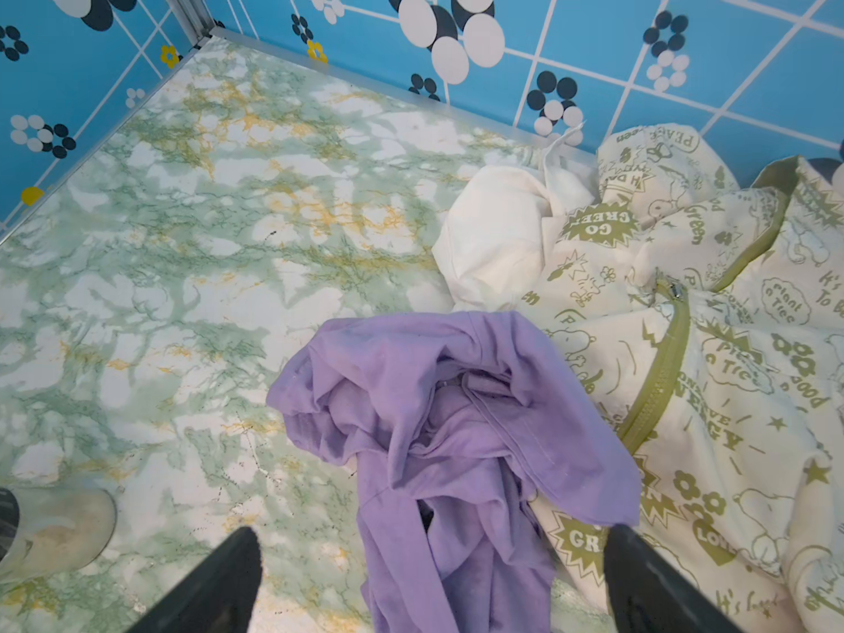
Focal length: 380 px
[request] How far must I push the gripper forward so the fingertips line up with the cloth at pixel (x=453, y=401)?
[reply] About 17.7 centimetres.
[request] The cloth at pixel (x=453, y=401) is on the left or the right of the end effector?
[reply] Right.
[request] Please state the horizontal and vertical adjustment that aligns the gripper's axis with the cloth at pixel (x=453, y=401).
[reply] Right by 2.2 centimetres, down by 9.2 centimetres.
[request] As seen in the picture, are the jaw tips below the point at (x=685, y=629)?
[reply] No.
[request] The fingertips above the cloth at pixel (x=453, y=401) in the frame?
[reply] No.
